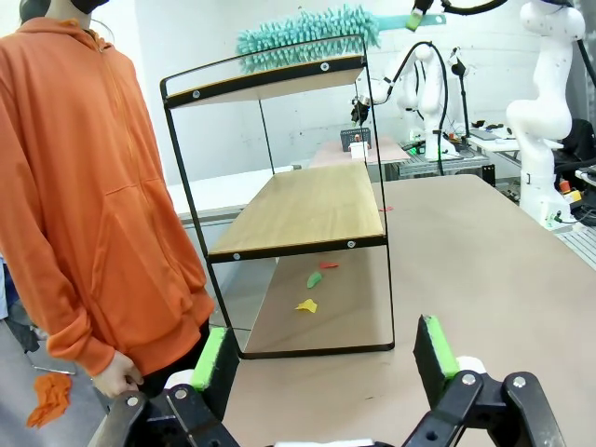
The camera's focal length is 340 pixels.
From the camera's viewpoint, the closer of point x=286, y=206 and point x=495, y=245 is point x=286, y=206.
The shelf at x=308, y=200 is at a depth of 50 cm.
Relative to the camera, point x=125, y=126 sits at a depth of 56 cm.
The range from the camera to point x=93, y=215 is 47 cm.
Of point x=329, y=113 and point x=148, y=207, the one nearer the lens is point x=148, y=207.
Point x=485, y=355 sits 35 cm from the camera.
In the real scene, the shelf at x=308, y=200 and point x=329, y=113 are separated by 330 cm, point to point.
